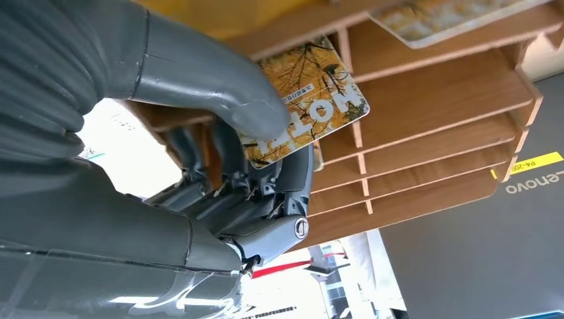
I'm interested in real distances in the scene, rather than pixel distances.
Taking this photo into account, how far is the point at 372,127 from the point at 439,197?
97 mm

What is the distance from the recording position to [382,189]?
22.2 cm

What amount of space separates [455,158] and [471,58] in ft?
0.238

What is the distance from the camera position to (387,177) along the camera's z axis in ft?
0.737

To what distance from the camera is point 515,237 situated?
294 millimetres

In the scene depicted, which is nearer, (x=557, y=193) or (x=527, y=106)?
(x=527, y=106)

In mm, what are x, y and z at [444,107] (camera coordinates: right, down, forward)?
(104, -36, 181)

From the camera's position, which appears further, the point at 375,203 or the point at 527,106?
the point at 375,203

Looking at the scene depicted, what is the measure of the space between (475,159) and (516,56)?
0.243ft

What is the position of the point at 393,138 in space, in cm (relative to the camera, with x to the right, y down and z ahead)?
(7.2, -1.6, 18.2)

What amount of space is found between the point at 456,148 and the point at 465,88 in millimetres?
40

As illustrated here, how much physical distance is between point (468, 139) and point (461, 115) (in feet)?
0.092

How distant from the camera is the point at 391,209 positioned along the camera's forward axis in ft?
0.786

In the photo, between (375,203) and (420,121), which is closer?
(420,121)

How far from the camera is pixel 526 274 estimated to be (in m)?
0.278

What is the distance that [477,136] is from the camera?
195 millimetres

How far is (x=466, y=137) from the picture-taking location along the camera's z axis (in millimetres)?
196

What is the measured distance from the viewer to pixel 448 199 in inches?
9.02

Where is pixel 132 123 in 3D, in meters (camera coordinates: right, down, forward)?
(-0.114, -0.030, 0.218)

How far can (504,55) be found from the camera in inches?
7.09

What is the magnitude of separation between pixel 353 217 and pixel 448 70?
5.27 inches
